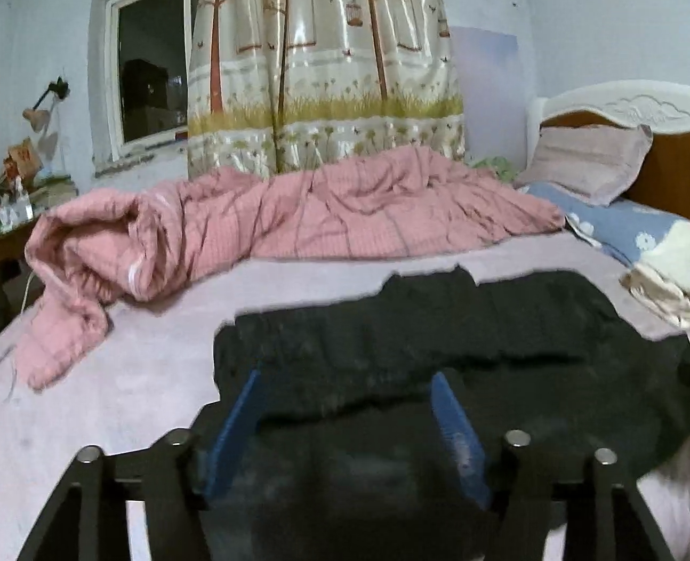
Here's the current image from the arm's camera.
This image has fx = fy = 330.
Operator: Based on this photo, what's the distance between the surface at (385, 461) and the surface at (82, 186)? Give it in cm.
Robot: Approximately 181.4 centimeters.
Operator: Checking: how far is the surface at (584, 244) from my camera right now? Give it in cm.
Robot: Approximately 69.1 centimeters.
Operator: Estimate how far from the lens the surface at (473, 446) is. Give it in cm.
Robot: Approximately 7.1 centimeters.
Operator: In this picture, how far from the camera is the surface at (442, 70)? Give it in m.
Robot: Approximately 1.185 meters.
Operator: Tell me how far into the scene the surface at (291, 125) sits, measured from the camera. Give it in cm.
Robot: Approximately 121.5 centimeters.
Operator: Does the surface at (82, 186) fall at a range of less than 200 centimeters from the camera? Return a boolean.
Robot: True
